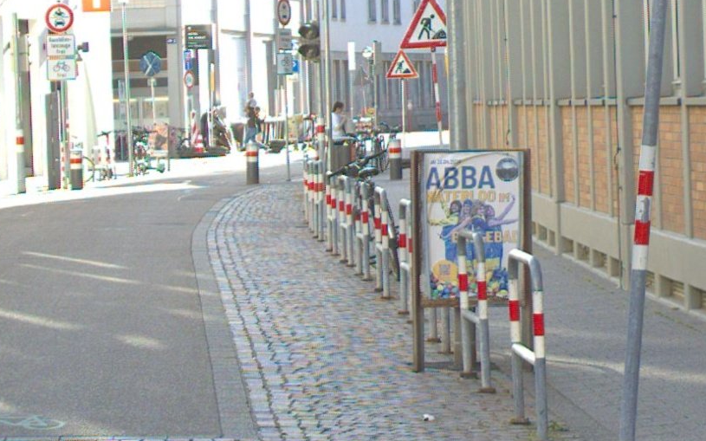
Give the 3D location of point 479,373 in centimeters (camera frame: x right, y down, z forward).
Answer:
(72, 87, 1690)

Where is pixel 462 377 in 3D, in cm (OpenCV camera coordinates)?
(62, 88, 1681)

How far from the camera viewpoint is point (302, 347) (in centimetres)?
1862

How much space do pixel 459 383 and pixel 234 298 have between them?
698 cm

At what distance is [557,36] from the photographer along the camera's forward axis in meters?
31.0

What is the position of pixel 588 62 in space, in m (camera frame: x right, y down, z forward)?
(2.17, -1.44, 27.31)

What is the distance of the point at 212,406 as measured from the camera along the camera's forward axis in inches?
593

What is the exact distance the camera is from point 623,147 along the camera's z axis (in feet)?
80.6

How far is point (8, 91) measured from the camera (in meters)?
72.5

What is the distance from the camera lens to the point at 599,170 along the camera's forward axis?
26279 millimetres

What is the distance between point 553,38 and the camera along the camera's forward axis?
31079 millimetres

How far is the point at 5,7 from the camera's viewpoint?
70.0m

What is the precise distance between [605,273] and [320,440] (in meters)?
11.3

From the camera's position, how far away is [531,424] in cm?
1428
